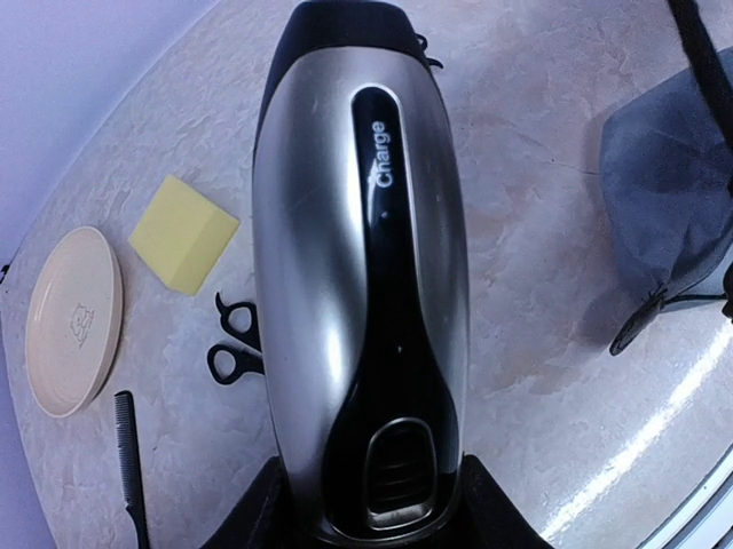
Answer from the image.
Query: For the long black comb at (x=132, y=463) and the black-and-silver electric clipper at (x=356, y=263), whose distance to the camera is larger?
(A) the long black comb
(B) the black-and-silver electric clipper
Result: A
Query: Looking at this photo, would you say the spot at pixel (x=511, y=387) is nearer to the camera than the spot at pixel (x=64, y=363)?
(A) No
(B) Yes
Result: B
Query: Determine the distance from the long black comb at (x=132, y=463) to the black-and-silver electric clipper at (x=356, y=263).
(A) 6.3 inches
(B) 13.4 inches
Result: B
